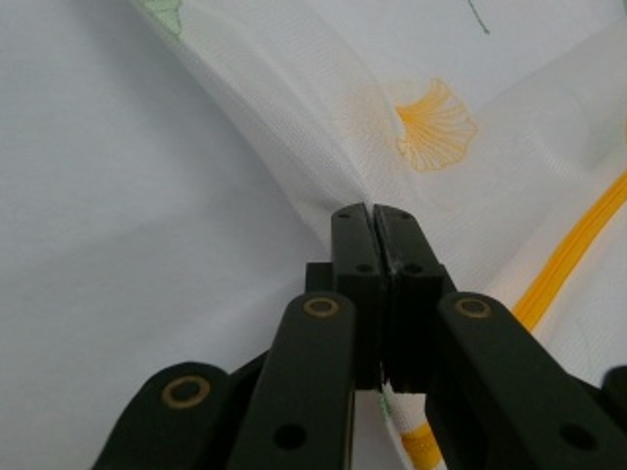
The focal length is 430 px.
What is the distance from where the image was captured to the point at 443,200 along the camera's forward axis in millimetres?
165

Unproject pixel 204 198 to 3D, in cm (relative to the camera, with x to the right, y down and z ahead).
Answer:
(-3.4, -1.1, 13.2)

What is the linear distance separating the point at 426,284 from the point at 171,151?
9.1 cm

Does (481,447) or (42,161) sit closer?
(481,447)

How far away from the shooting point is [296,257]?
0.416 feet

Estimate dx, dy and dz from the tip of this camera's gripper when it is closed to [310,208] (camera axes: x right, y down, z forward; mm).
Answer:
(-15, -14, 11)

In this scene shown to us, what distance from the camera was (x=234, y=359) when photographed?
0.405 ft

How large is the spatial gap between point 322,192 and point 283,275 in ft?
0.089

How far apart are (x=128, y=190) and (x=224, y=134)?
0.033 metres

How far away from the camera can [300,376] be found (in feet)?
0.189

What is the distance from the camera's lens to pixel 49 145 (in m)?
0.122

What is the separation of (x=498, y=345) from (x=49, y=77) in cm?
13.9

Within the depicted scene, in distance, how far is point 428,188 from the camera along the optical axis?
16.3cm

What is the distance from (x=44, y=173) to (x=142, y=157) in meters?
0.026

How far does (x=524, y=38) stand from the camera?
0.205 meters

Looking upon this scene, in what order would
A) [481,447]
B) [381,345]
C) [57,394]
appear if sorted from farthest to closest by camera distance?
[57,394] → [381,345] → [481,447]

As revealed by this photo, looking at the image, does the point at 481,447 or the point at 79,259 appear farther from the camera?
the point at 79,259

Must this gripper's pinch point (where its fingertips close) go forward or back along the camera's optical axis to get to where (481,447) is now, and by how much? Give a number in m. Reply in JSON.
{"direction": "back", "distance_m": 0.051}

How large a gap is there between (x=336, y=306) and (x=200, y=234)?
70 mm

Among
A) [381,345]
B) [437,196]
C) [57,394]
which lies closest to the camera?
[381,345]

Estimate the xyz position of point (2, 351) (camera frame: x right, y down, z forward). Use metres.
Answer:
(-0.078, 0.029, 0.108)

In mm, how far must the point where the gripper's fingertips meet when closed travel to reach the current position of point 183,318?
55

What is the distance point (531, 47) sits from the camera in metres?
0.207

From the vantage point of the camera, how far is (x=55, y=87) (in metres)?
0.127

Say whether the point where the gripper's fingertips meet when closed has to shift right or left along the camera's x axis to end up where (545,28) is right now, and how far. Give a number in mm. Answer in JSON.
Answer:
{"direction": "right", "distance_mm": 105}

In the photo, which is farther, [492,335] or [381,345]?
[381,345]

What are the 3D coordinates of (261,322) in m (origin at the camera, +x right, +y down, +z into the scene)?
(-0.016, 0.026, 0.129)
